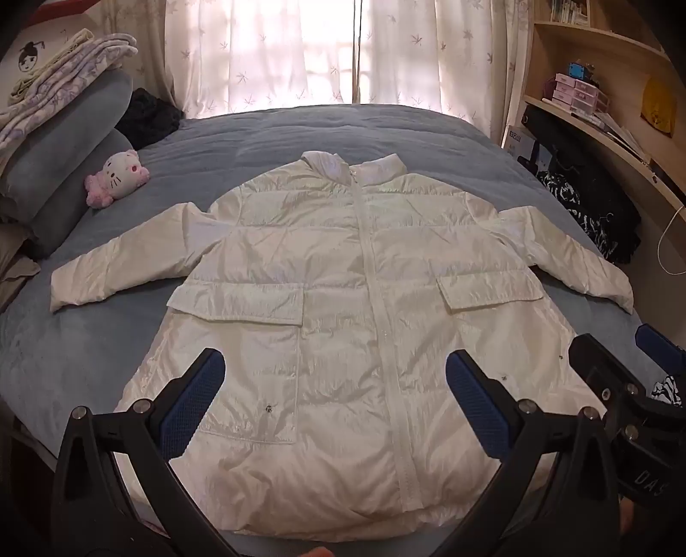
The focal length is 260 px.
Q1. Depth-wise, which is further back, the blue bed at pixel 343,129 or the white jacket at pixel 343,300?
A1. the blue bed

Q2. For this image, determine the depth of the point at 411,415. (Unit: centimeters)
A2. approx. 25.7 cm

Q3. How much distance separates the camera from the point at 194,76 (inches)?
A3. approx. 48.8 in

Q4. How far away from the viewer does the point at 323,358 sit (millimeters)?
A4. approx. 309 mm

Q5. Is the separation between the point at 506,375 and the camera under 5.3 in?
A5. no

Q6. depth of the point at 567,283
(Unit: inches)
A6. approx. 15.8 in

